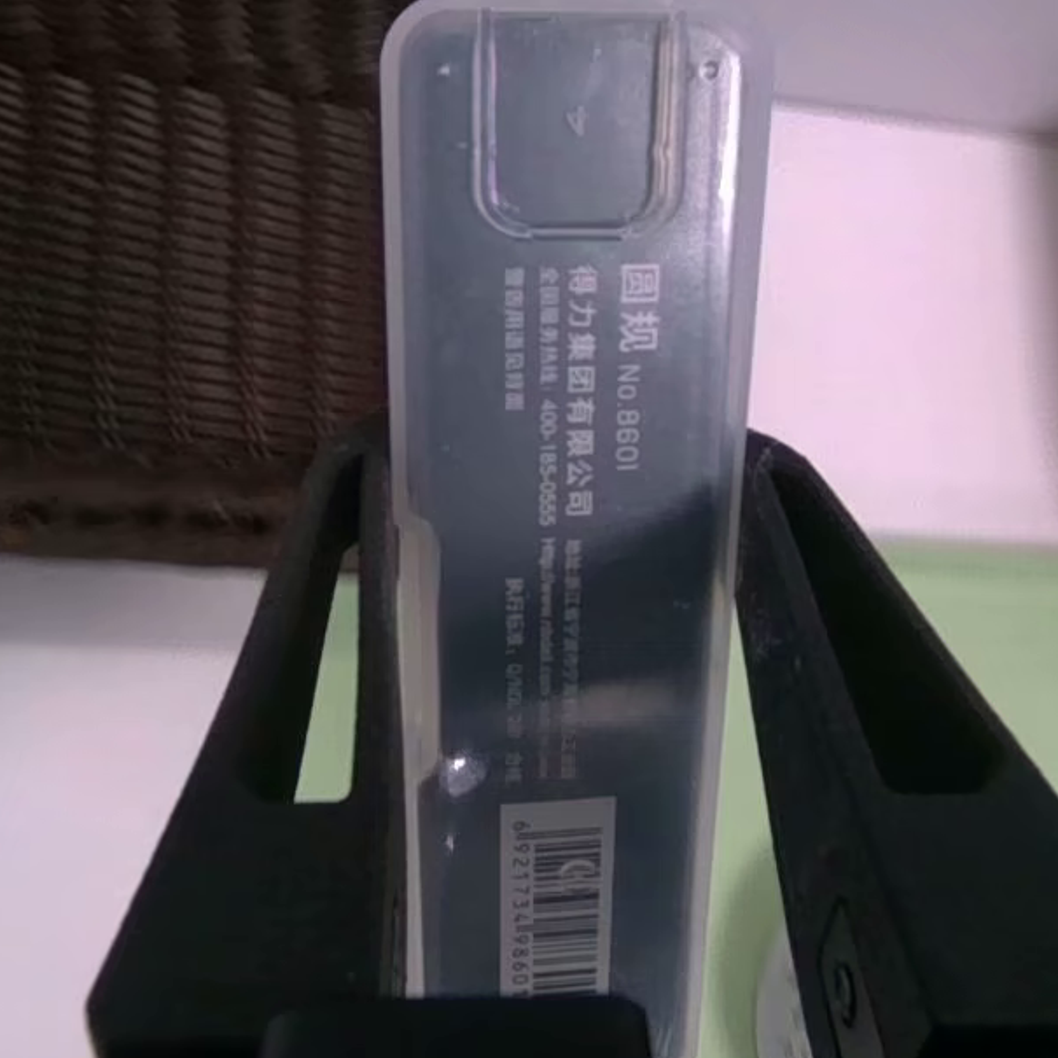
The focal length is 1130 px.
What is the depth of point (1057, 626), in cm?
37.9
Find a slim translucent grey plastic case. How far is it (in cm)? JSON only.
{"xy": [574, 95], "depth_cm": 12.4}
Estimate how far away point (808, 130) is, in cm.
41.9
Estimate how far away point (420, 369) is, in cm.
13.4
